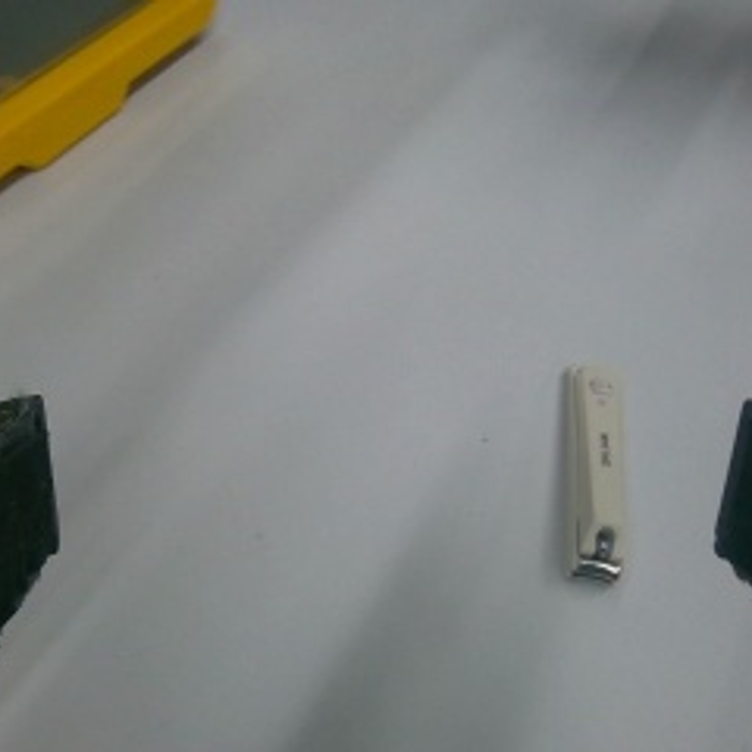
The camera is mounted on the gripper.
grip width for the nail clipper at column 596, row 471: 1.5 centimetres.
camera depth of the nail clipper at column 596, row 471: 18.9 centimetres.
